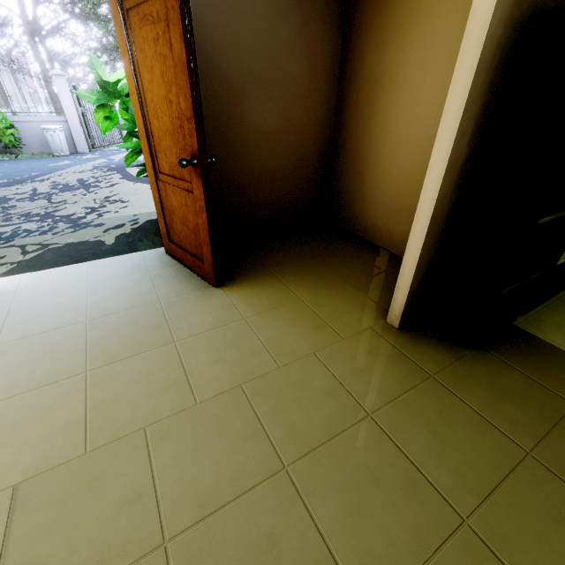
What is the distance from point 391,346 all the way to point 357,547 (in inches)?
43.2

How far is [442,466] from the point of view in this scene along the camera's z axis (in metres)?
1.24

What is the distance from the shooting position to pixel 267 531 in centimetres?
104

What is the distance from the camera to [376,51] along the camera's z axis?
104 inches

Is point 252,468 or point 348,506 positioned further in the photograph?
point 252,468

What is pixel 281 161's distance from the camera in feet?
10.6

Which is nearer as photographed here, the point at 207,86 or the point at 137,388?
the point at 137,388

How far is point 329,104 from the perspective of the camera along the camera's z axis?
3203 millimetres

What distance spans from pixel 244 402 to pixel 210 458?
0.31 metres

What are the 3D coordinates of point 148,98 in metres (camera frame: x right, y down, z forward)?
(-1.00, -1.38, 2.12)

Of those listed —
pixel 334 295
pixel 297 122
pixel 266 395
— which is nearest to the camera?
pixel 266 395

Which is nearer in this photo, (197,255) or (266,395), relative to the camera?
(266,395)

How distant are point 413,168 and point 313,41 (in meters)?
1.62

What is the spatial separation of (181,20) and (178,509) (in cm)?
233

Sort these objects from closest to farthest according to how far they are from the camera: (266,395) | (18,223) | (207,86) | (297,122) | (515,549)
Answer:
(515,549), (266,395), (207,86), (297,122), (18,223)

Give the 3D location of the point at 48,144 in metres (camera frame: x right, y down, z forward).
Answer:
(-8.30, -4.91, 10.04)

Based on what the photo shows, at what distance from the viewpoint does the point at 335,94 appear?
3180 mm

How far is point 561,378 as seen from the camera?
166cm

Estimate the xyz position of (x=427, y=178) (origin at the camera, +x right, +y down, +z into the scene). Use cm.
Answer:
(79, -56, 154)

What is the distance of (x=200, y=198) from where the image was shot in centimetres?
205

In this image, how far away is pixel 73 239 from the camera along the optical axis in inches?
127

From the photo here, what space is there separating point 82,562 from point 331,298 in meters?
1.92

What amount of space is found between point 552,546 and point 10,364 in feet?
8.94
